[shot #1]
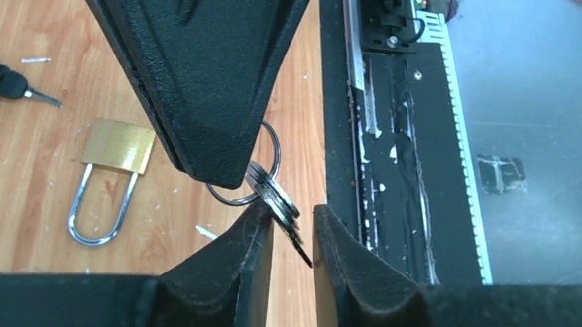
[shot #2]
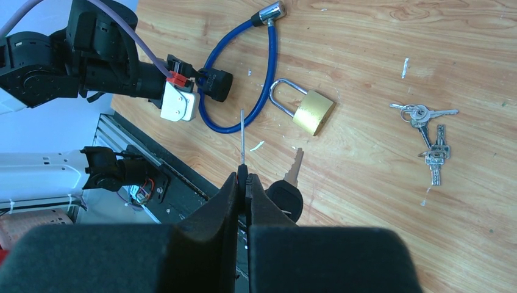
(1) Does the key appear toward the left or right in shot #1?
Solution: left
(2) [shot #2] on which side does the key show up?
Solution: right
